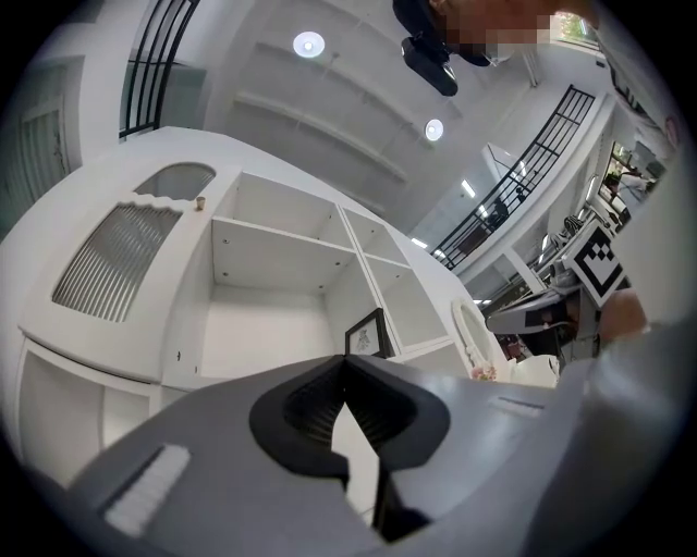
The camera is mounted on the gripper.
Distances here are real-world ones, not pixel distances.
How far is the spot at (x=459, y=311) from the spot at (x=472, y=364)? 43.4 centimetres
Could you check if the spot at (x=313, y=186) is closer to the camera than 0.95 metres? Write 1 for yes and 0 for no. 0
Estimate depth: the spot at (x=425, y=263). 162.5 centimetres
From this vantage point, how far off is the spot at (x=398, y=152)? 324.0 centimetres
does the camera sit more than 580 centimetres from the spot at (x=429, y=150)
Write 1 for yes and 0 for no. 0
